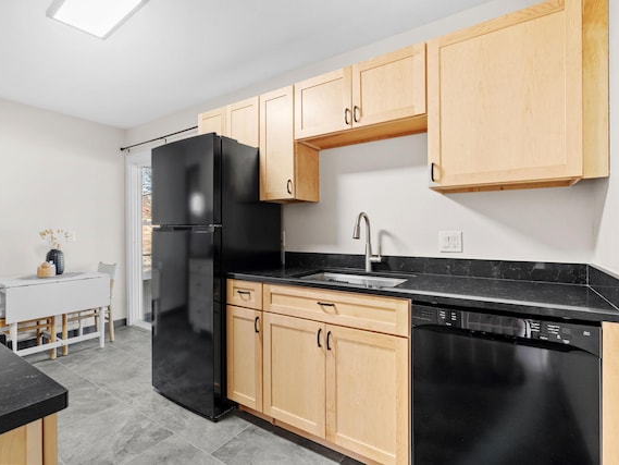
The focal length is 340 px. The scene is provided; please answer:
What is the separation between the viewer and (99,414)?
7.28 feet

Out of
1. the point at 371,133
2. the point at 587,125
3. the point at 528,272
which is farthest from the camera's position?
the point at 371,133

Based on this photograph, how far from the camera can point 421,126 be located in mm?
2049

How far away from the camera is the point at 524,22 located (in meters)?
1.53

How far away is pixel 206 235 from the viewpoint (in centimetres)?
214

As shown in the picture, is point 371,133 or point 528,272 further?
point 371,133

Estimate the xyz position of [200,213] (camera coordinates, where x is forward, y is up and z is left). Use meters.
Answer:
(2.17, 0.12, 0.69)

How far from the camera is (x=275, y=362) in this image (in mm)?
1998

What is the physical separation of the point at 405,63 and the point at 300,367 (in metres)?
1.75

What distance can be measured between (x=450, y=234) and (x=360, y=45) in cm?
143

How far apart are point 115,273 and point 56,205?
3.08 feet

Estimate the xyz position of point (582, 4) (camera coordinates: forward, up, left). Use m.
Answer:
(1.45, 0.95, -1.14)

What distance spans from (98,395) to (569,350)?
9.35 ft

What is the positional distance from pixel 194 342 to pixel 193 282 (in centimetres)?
39

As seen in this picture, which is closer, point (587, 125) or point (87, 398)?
point (587, 125)

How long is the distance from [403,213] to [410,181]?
0.70 ft

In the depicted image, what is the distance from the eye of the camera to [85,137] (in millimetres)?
3858

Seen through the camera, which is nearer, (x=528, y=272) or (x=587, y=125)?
(x=587, y=125)

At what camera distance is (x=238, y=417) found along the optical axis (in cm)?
218

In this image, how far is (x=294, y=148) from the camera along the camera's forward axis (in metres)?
2.31

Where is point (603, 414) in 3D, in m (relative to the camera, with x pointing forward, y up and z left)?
(1.18, -0.62, -1.00)

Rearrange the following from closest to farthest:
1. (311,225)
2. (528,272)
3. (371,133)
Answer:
(528,272)
(371,133)
(311,225)

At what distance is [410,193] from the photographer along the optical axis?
220 cm
